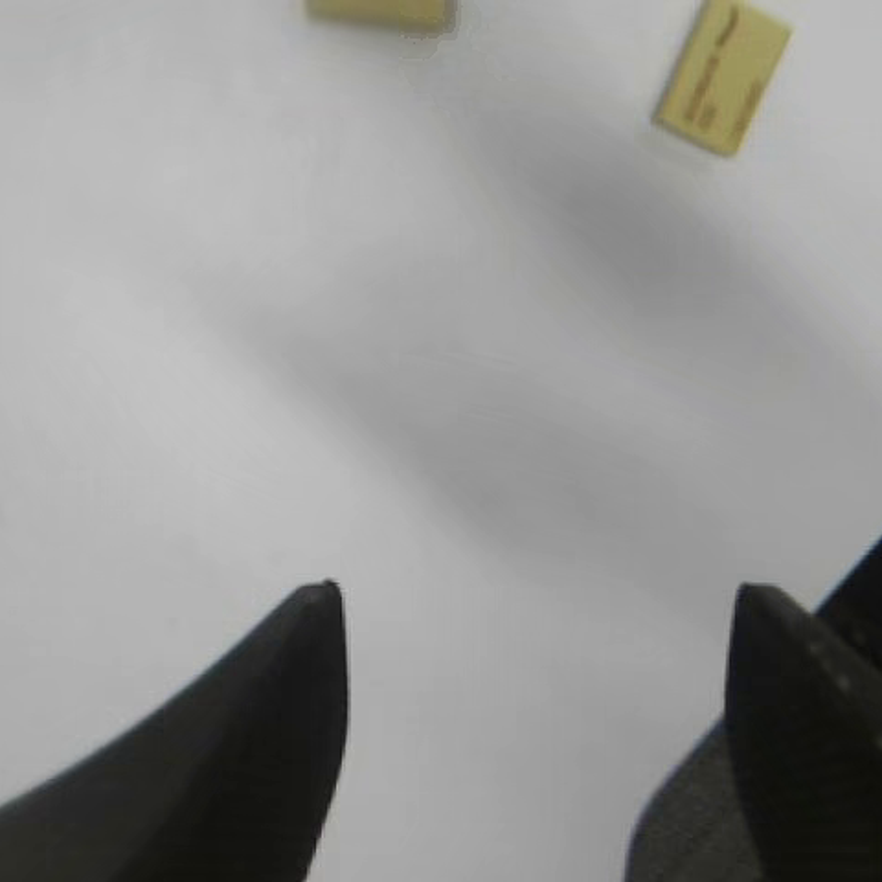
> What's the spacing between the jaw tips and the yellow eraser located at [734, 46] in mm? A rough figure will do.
156 mm
